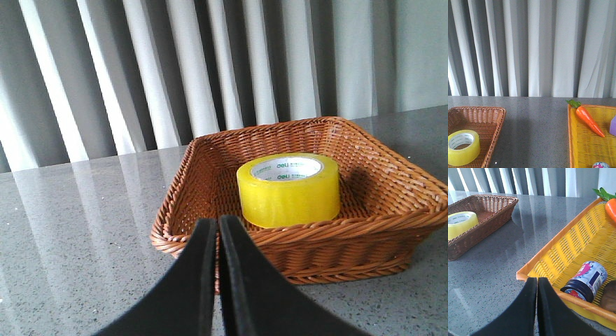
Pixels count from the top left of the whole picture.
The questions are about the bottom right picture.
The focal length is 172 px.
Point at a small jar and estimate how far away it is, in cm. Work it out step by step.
Pixel: (585, 280)
Endpoints: (576, 274), (598, 288)
Size in pixels = sqrt((598 - 576)^2 + (288 - 274)^2) = 26 px
Real size: about 4.2 cm
Depth = focal length * real size / size in pixels = 172 * 4.2 / 26 = 27.8 cm
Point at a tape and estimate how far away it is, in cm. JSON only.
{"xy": [458, 224], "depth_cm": 51.4}
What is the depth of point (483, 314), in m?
0.318
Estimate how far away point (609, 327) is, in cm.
24.5
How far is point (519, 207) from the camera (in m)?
0.725
